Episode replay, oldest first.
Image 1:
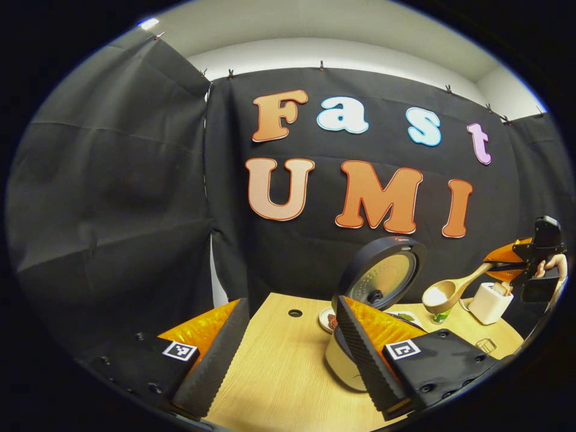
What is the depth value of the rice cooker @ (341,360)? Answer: around 30.2 centimeters
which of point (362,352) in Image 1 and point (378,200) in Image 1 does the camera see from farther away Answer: point (378,200) in Image 1
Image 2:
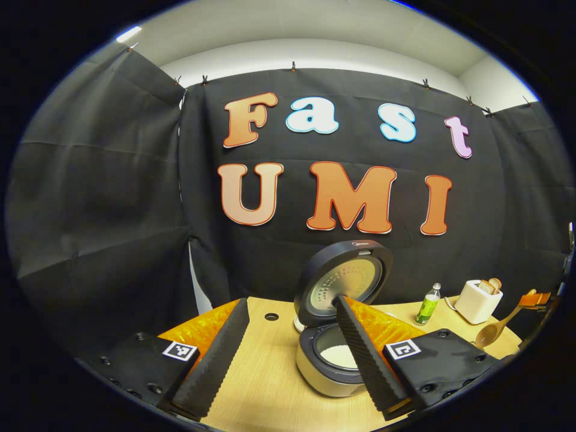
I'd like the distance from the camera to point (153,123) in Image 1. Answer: around 53.2 centimeters
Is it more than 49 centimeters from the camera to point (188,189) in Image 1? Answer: yes
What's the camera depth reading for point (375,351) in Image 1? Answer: around 6.5 centimeters
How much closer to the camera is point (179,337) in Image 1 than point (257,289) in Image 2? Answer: 88.0 centimeters
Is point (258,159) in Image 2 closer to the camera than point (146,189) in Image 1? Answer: no
